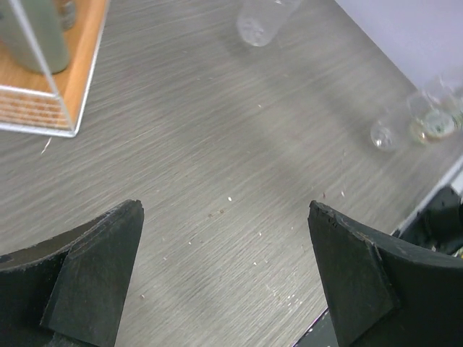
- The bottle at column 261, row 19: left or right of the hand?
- From what I can see, right.
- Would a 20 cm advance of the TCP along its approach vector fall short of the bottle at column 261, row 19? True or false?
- True.
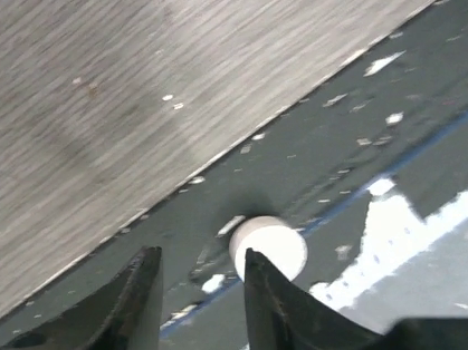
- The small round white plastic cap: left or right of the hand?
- From what I can see, right.
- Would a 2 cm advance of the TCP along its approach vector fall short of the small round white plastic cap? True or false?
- True.
